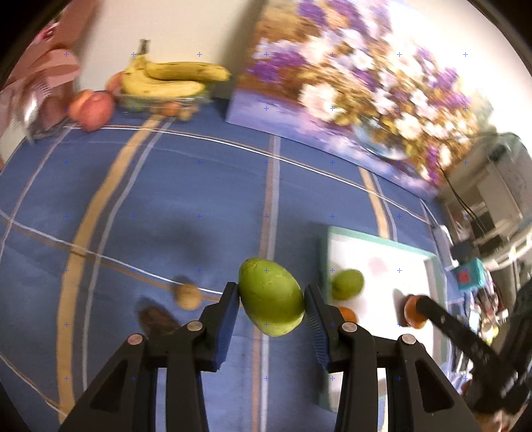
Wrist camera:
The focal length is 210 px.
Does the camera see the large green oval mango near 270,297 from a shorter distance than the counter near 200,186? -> Yes.
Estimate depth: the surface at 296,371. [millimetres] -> Roughly 188 mm.
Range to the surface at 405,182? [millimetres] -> Roughly 425 mm.
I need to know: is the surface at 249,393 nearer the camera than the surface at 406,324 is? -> Yes.
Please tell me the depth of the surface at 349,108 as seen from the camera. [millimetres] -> Roughly 304 mm.
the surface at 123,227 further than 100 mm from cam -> Yes.
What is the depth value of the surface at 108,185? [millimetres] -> Roughly 206 mm.
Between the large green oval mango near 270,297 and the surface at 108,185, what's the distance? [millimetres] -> Roughly 260 mm.
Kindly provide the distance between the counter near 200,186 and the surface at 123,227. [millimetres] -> Roughly 111 mm.
